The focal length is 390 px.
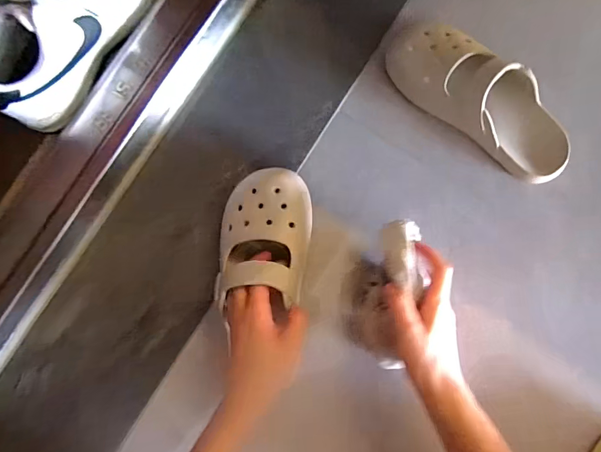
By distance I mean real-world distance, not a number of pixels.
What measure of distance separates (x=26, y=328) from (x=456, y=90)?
588mm

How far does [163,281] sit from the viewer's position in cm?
52.2

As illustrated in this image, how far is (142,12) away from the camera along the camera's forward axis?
0.52m

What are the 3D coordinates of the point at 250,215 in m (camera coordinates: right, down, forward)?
(-0.052, -0.013, 0.456)

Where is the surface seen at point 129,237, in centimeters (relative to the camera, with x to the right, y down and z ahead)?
(-20.4, 1.3, 52.1)

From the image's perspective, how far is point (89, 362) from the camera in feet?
1.72

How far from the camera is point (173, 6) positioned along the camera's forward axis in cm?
50.9

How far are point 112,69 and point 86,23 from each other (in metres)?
0.06

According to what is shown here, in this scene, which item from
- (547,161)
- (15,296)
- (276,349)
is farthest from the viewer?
(15,296)

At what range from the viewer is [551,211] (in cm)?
45.4

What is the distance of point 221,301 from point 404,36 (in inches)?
14.65

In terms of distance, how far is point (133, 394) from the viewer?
522 mm

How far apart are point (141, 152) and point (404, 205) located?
335 millimetres

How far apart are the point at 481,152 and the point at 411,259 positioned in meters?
0.18

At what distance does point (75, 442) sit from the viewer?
0.52 meters

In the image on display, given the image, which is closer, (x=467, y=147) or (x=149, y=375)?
(x=467, y=147)

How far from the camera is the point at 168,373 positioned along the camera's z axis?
20.24 inches

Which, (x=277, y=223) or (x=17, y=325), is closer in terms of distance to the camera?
(x=277, y=223)

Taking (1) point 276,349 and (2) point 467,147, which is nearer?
(1) point 276,349

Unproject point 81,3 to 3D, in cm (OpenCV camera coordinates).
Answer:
(-23.2, -24.3, 45.9)

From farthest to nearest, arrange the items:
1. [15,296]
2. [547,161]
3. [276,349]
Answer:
1. [15,296]
2. [547,161]
3. [276,349]

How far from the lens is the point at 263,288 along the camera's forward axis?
0.41 metres

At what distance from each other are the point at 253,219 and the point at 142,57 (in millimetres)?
253
